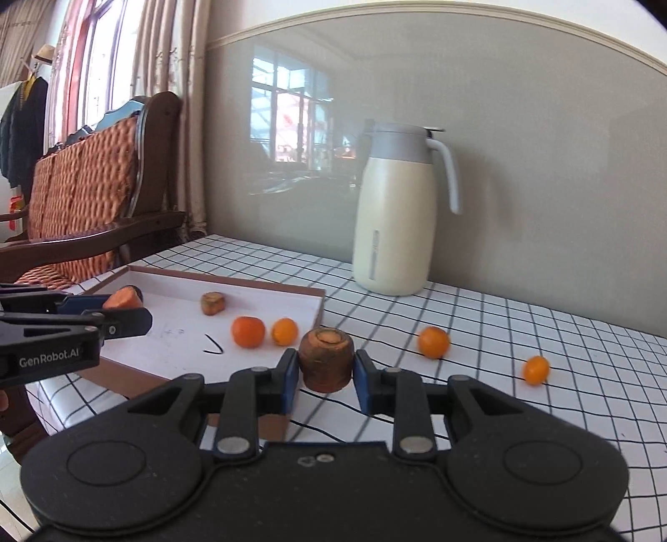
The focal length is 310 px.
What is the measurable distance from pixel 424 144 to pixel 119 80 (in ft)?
5.136

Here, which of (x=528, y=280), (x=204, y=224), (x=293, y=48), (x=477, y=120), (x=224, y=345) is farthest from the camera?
(x=204, y=224)

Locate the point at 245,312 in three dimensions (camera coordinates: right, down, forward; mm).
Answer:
(-109, 39, 414)

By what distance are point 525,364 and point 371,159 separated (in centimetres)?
36.8

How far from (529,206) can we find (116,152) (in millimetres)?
995

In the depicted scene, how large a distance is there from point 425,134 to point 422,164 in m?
0.049

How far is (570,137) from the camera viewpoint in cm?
37.3

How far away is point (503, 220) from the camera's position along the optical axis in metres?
0.490

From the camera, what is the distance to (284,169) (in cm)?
67.3

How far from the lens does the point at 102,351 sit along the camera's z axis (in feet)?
0.997

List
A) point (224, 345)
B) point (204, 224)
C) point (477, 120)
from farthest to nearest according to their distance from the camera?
point (204, 224)
point (477, 120)
point (224, 345)

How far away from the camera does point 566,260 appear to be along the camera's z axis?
0.448 meters

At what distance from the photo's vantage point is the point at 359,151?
1.906 ft

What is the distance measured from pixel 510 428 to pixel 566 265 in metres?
0.569

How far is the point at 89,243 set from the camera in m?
0.518

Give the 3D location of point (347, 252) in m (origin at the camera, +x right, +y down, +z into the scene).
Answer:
(0.048, -0.067, 0.665)

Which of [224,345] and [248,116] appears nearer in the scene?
[224,345]

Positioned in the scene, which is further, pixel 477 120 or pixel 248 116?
pixel 248 116

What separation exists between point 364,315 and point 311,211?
324 millimetres

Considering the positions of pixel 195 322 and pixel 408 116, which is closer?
pixel 195 322

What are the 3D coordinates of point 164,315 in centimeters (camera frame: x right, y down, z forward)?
(-22.6, 4.4, 39.3)

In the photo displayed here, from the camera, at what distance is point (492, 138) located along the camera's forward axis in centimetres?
45.1

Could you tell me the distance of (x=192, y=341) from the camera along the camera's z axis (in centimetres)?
35.0
